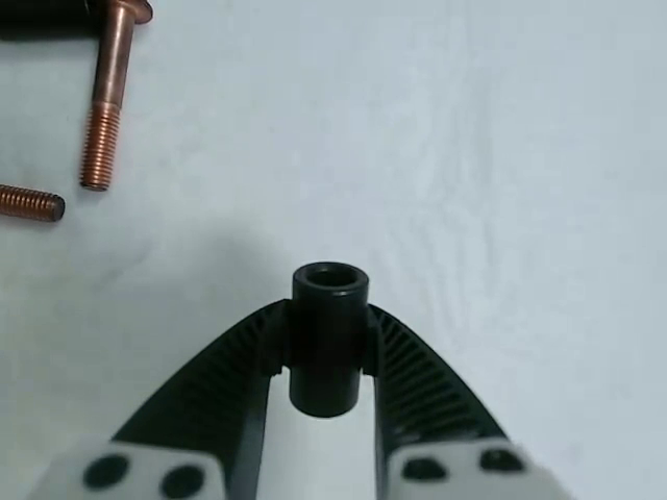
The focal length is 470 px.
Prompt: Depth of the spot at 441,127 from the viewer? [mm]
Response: 179 millimeters

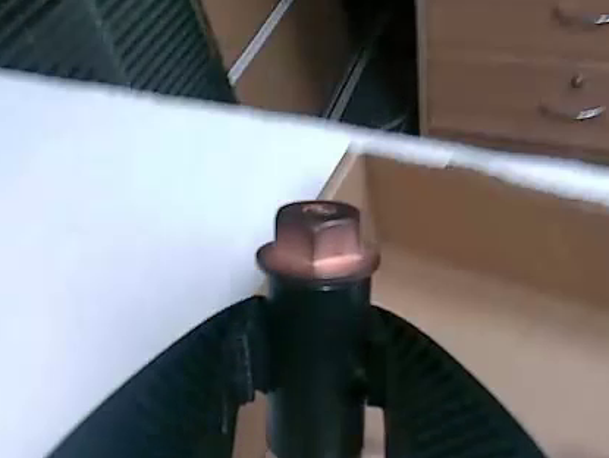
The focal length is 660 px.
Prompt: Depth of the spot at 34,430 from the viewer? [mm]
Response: 229 millimeters

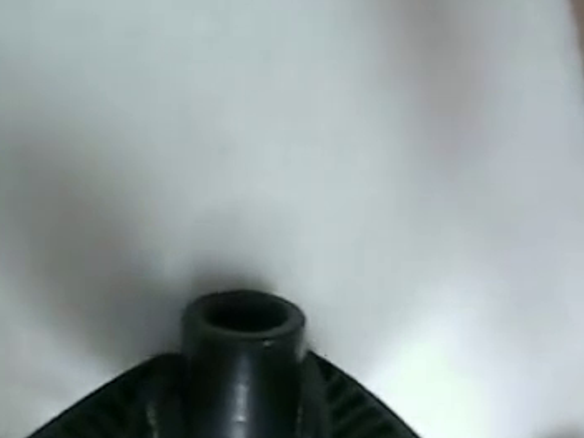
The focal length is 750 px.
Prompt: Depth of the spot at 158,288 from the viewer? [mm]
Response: 133 millimeters

